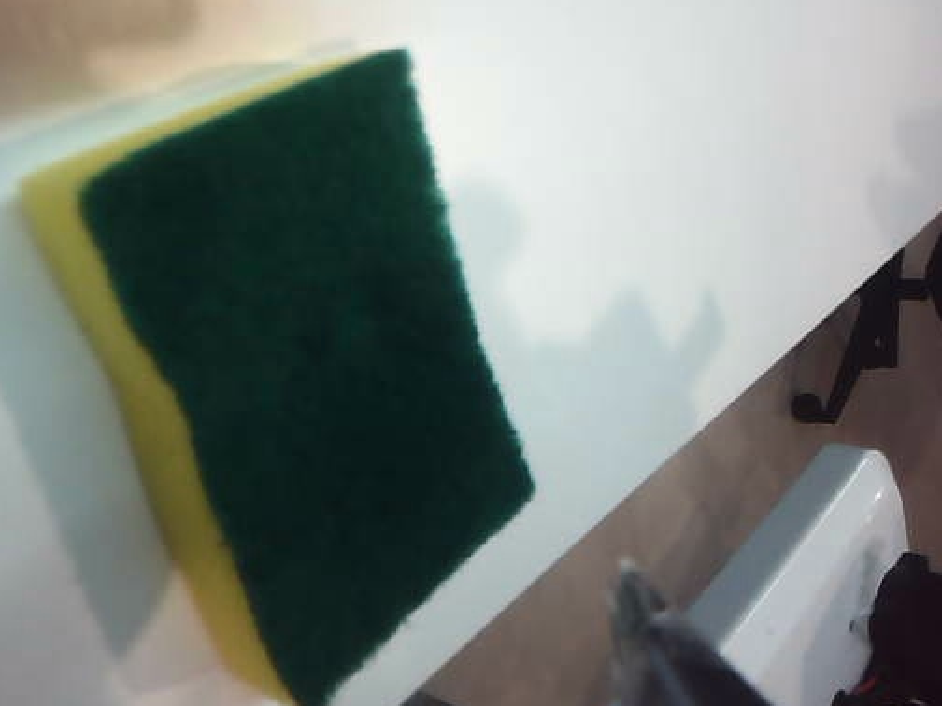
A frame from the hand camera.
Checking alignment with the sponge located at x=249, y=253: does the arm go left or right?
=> Left.
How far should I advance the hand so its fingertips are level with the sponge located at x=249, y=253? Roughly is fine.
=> 0.06 metres.
